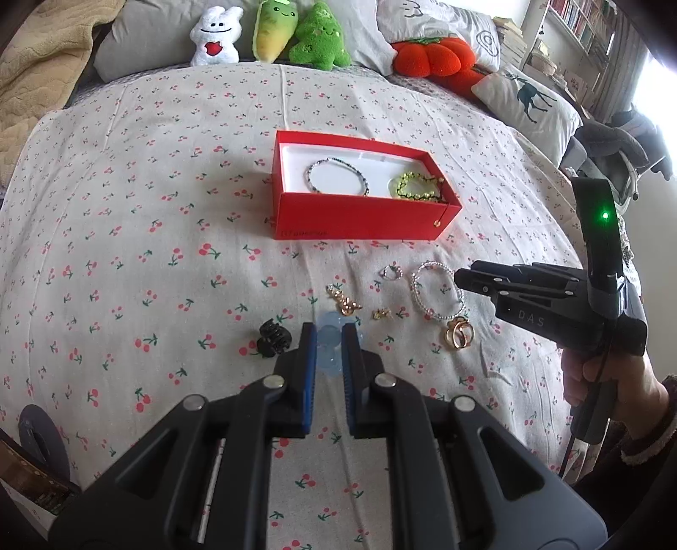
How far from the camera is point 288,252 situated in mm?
220

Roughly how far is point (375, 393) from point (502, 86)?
985 millimetres

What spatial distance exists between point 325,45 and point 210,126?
39.4 cm

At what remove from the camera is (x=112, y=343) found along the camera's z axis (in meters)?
0.14

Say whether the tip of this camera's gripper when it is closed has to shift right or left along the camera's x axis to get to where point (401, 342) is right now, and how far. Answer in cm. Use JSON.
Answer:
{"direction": "right", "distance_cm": 6.0}

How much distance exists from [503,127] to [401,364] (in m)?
0.68

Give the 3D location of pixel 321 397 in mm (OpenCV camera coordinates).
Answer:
(-3, 87, 160)

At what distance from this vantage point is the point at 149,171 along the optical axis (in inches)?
9.22

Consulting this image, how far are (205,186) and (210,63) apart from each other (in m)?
0.43

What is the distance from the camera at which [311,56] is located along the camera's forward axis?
471 millimetres

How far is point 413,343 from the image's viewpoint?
0.649 feet

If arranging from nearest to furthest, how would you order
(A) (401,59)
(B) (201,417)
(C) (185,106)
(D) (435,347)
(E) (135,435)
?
(B) (201,417) → (E) (135,435) → (D) (435,347) → (C) (185,106) → (A) (401,59)

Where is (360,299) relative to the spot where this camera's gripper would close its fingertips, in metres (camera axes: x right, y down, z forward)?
(0.028, -0.009, 0.081)

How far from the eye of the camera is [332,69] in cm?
53.4

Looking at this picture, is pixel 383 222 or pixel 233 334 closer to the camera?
pixel 233 334

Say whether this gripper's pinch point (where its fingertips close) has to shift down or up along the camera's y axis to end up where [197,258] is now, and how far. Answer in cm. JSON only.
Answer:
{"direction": "up", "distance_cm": 4.2}

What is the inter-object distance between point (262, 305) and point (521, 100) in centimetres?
95.6

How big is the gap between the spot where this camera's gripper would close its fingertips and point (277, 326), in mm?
59

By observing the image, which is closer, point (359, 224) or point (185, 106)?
point (359, 224)

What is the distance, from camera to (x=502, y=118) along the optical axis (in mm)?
610

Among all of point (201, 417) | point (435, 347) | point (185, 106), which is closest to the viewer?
point (201, 417)

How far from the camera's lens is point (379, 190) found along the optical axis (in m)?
0.24

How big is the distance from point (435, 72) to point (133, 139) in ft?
2.80

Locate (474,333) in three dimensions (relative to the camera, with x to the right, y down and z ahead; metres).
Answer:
(0.141, 0.063, 0.213)

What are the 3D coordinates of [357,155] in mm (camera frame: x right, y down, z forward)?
(32, -118, 256)

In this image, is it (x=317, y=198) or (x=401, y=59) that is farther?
(x=401, y=59)

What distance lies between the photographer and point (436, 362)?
191 millimetres
